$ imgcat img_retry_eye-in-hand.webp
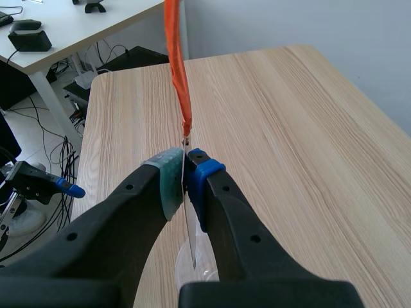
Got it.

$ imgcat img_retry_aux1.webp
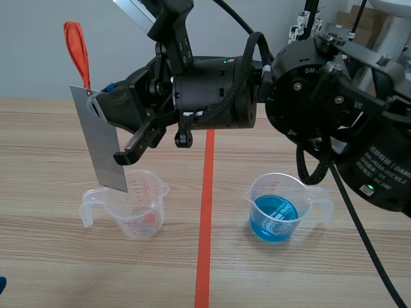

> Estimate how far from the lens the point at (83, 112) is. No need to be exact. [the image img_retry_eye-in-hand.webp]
42 inches
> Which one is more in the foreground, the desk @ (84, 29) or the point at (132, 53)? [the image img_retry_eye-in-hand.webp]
the desk @ (84, 29)
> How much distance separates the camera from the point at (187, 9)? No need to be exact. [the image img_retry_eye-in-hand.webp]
48 inches
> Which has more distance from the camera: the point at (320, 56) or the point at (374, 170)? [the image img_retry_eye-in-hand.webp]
the point at (320, 56)
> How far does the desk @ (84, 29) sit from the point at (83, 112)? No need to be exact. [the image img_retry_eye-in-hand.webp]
14 inches
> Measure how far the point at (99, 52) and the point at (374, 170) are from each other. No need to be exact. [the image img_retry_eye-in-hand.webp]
61 inches
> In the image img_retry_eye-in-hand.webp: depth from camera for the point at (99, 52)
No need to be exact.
59 inches
